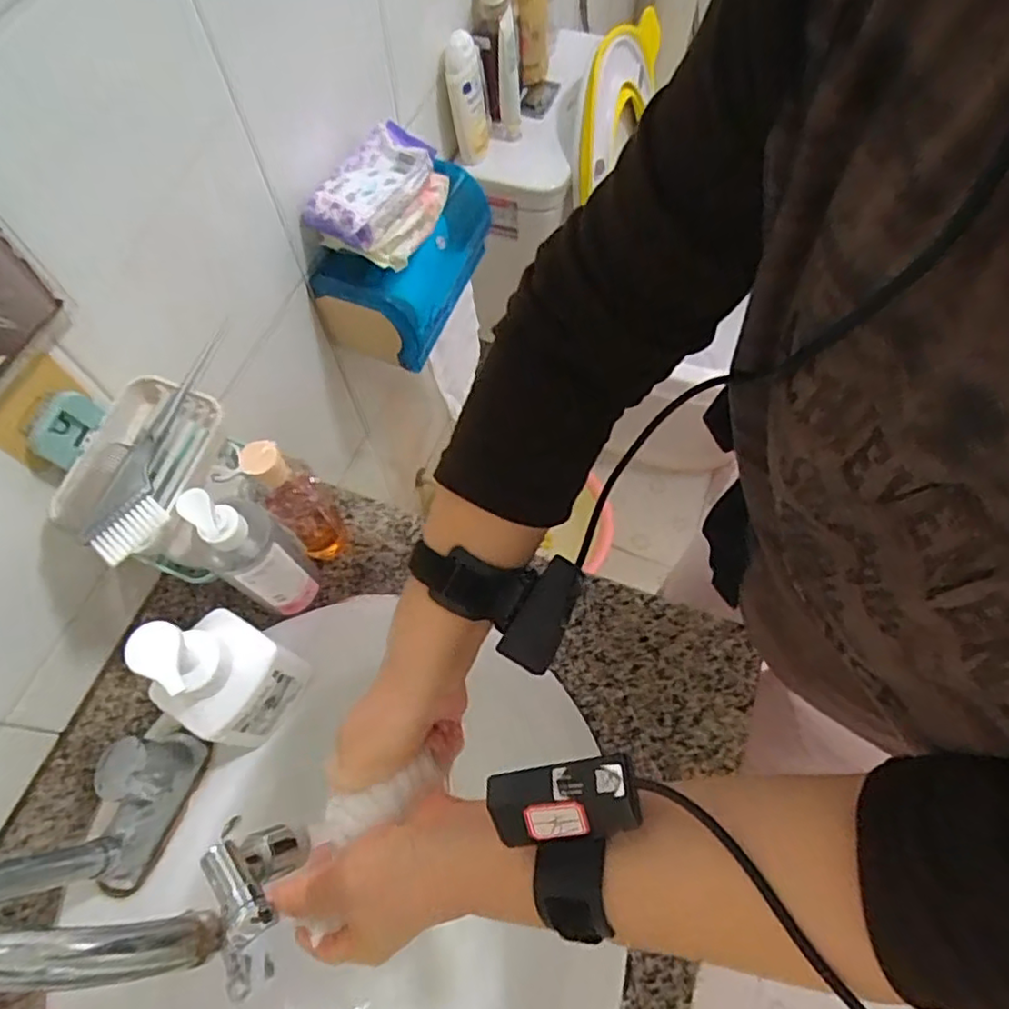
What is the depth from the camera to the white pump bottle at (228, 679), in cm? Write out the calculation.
Edges: (135, 629), (278, 727)
True span parallel to the image plane ≈ 13.6 cm
Span in pixels = √((278 - 135)² + (727 - 629)²) = 173 px
Focal length ≈ 640 px
Distance from the camera = focal length · true span / span in pixels = 640 · 13.6 / 173 = 50.3 cm
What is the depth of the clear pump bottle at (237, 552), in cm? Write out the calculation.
Edges: (187, 490), (309, 607)
True span parallel to the image plane ≈ 14.2 cm
Span in pixels = √((309 - 187)² + (607 - 490)²) = 169 px
Distance from the camera = focal length · true span / span in pixels = 640 · 14.2 / 169 = 53.8 cm
